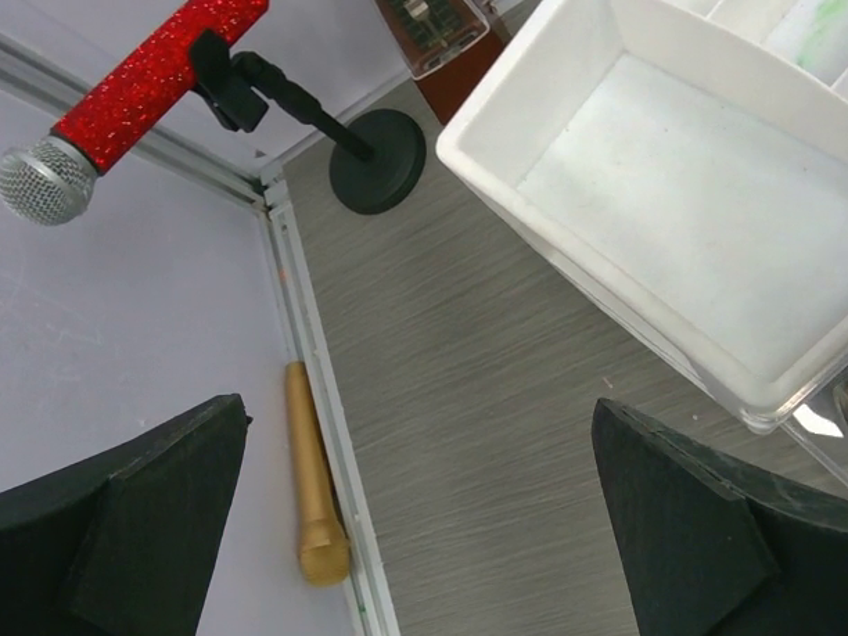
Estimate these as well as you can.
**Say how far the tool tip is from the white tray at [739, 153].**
200 millimeters

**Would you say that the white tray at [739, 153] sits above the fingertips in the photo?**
yes

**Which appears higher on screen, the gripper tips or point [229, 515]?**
the gripper tips

